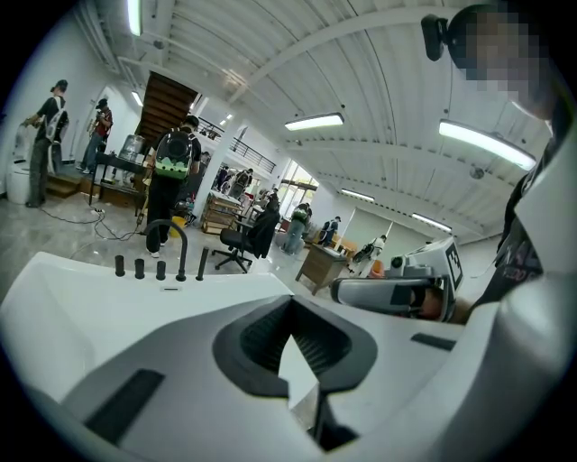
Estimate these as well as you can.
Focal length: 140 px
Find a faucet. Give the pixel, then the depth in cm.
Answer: column 182, row 260, 51cm
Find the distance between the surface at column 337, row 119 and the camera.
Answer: The depth is 144cm.
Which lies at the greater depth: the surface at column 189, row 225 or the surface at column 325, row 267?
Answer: The surface at column 189, row 225, by depth.
